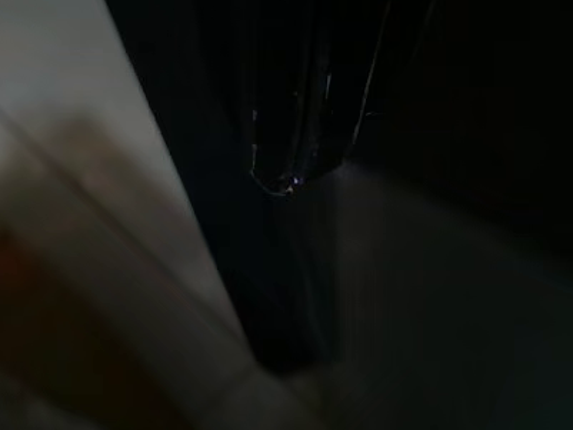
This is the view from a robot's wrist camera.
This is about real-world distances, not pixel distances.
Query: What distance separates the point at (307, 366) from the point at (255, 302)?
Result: about 13.2 cm
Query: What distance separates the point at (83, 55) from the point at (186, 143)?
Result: about 15.3 cm
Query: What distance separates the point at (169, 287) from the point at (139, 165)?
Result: about 17.5 cm
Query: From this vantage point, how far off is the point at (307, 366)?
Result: about 82.1 cm
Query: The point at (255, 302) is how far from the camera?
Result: about 78.1 cm
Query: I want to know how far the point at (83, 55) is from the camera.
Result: about 64.0 cm
